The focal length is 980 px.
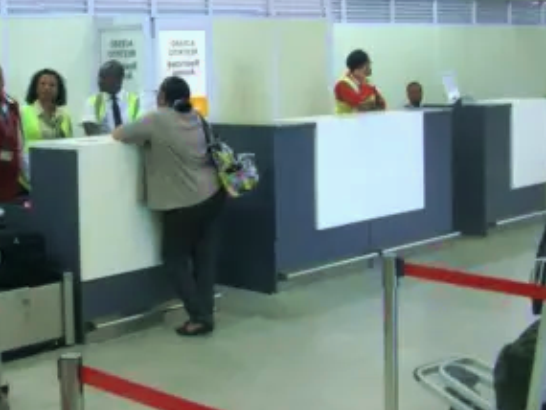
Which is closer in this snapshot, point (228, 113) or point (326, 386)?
point (326, 386)

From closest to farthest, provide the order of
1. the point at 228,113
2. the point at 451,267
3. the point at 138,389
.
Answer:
the point at 138,389 < the point at 451,267 < the point at 228,113

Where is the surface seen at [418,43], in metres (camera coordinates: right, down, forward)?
(2.21, -2.49, 15.18)

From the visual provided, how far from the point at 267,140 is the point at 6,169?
183cm

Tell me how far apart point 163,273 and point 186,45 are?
420cm

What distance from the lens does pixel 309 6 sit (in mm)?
11962

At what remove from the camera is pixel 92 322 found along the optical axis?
19.8 ft

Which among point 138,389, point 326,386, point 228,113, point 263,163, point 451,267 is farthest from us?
point 228,113

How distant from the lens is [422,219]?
8423mm

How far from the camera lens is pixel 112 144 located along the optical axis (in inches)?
232

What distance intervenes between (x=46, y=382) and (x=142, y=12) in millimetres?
5528

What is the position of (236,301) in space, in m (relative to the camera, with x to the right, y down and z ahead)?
(-0.27, 0.69, 7.08)

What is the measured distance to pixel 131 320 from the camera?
623cm

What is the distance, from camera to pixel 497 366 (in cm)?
416

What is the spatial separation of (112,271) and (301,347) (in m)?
1.23

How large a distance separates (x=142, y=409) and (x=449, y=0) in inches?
496

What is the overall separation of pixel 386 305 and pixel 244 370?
1.86m

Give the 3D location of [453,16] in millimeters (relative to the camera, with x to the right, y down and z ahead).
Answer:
(2917, -3096, 16241)

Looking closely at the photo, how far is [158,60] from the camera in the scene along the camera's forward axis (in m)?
9.59

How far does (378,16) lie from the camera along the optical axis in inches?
581

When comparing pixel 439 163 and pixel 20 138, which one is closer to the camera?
pixel 20 138

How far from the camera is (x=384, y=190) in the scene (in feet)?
25.9

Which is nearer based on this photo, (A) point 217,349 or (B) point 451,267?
(A) point 217,349
